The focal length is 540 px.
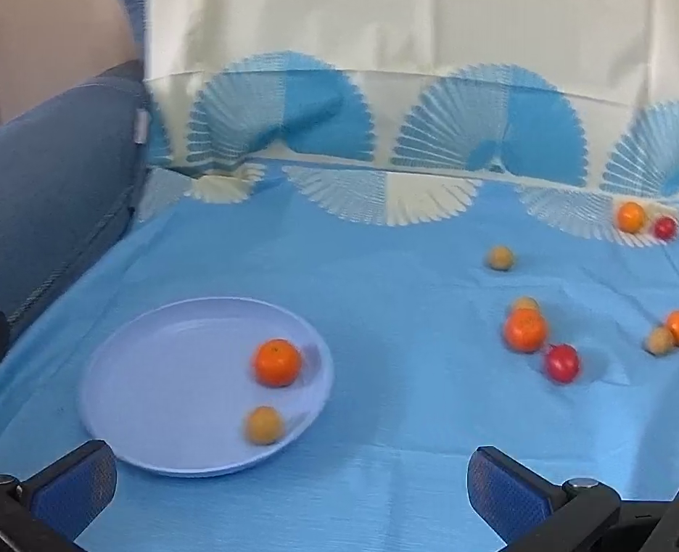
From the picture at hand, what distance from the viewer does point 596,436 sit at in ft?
1.182

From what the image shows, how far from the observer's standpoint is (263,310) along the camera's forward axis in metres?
0.466

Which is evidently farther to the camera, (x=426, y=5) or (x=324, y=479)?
(x=426, y=5)

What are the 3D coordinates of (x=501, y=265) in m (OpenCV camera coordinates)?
(0.166, -0.013, 0.541)

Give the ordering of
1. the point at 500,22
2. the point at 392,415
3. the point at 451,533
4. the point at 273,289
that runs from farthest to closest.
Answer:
the point at 500,22
the point at 273,289
the point at 392,415
the point at 451,533

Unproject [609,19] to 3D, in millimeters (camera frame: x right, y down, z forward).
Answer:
(365, -346, 605)

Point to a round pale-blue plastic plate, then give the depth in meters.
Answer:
(168, 386), 0.410 meters

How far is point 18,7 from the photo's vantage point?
2.719 feet

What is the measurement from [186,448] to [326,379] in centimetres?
11.4

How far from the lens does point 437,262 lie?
1.834 feet

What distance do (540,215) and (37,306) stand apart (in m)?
0.575

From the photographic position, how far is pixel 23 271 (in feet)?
1.497

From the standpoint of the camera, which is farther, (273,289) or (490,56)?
(490,56)

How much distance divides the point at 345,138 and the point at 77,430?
19.58 inches

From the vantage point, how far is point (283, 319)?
45.7 cm

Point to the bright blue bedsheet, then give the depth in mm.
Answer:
[408,451], 363 mm

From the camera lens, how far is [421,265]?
1.826 feet

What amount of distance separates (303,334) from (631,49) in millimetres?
585

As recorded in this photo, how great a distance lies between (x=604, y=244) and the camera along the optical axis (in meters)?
0.583
